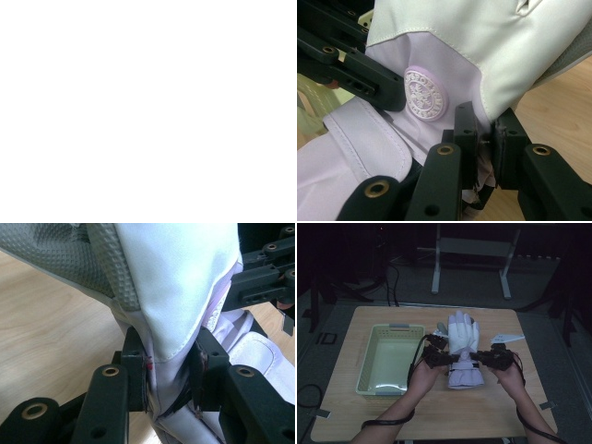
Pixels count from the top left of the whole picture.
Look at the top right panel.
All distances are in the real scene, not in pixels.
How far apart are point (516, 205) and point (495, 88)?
0.166m

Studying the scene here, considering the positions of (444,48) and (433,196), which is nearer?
(433,196)

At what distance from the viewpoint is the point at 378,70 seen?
97 millimetres

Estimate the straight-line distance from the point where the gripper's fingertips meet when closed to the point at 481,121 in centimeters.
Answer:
1.8

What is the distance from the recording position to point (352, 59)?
0.094 meters

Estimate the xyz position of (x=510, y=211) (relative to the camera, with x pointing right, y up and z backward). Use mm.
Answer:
(68, -103, -199)

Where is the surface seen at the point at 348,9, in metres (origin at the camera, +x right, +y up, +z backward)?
(-0.070, 0.074, -0.152)

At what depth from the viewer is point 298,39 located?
0.105 metres

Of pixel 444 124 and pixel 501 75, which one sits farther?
pixel 444 124

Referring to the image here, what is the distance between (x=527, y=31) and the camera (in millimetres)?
74

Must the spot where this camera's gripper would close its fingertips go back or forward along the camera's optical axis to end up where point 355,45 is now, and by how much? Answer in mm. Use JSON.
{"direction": "forward", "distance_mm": 36}

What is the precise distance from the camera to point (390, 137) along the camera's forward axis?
0.116m

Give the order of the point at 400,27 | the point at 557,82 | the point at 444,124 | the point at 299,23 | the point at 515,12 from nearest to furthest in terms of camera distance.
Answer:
the point at 515,12 < the point at 400,27 < the point at 444,124 < the point at 299,23 < the point at 557,82

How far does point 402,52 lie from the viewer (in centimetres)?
9.9

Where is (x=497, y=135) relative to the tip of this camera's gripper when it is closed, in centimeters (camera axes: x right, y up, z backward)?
(0.4, -0.5, 2.6)

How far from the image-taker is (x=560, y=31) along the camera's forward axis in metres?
0.068

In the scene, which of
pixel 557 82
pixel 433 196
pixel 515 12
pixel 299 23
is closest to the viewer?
pixel 433 196

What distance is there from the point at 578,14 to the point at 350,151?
0.119 meters

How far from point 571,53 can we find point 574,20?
0.018m

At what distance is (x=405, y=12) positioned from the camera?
0.091 meters

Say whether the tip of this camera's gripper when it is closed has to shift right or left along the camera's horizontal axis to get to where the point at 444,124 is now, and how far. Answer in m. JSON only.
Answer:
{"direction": "left", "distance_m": 0.019}

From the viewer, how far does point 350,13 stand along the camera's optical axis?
0.150m

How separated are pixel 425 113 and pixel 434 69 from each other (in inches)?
1.07

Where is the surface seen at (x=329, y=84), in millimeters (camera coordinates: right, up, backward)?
(-70, 16, -129)

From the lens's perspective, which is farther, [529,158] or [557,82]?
[557,82]

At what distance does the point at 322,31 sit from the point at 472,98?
115mm

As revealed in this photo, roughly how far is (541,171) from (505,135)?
0.075ft
